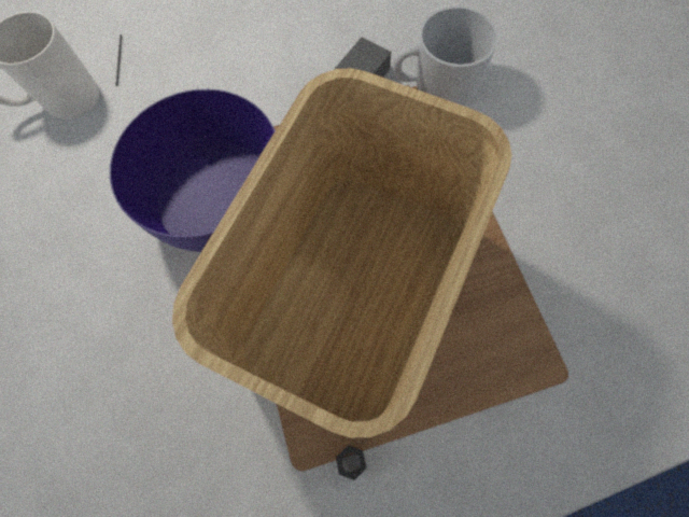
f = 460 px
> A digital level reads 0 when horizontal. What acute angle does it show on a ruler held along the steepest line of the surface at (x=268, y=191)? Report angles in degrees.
90
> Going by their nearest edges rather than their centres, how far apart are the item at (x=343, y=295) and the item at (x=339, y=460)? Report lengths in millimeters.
11
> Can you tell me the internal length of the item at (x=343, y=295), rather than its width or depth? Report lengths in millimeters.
234
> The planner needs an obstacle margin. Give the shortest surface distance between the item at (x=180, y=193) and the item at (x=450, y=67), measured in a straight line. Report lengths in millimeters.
163
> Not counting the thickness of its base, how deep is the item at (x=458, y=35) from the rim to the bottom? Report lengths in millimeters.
65
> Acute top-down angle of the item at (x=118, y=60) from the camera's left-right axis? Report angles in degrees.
84
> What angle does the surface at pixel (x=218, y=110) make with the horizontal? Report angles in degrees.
83
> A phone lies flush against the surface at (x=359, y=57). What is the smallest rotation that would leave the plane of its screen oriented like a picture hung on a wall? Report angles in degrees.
90
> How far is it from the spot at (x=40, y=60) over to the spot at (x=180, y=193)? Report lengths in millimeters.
196
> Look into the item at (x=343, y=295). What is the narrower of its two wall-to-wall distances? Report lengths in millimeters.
152
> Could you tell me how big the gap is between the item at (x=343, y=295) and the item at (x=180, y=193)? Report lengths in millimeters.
20
